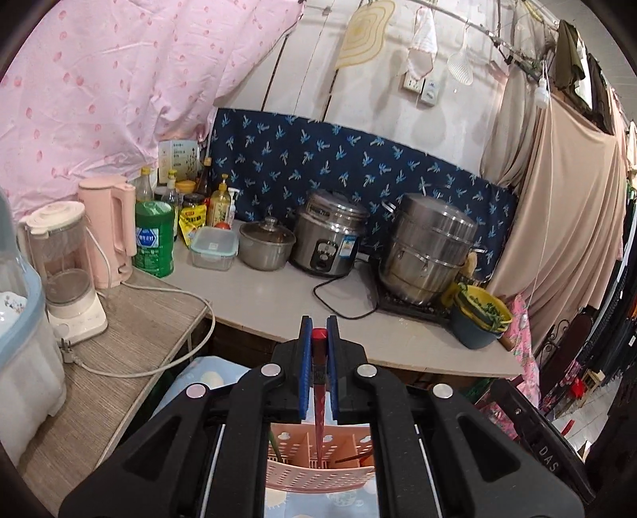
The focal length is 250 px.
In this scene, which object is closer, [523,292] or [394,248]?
[394,248]

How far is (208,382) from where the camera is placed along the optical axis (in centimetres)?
39.9

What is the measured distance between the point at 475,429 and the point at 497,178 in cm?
126.6

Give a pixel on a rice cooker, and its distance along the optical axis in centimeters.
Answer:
(330, 238), 76.8 centimeters

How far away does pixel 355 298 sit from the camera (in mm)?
784

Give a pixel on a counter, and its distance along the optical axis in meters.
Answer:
(278, 299), 0.664 meters

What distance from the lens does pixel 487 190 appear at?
35.36 inches

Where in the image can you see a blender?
(66,274)

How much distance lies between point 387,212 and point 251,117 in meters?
0.719

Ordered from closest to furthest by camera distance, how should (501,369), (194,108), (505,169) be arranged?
1. (501,369)
2. (194,108)
3. (505,169)

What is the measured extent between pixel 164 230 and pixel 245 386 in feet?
1.949

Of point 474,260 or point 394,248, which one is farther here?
point 474,260

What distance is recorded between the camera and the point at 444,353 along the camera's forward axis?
626mm

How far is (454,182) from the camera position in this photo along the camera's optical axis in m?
0.916

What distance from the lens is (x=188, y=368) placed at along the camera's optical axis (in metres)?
0.412

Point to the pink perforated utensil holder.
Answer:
(322, 469)

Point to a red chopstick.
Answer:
[319, 398]

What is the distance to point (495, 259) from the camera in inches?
36.11

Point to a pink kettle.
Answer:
[109, 227]

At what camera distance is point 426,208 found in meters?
0.651

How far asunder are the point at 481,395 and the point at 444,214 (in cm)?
76.2

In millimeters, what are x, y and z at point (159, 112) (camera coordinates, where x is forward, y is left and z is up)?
(579, 532, 484)

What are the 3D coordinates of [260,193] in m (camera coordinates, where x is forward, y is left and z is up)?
(1.056, 0.268, 0.295)
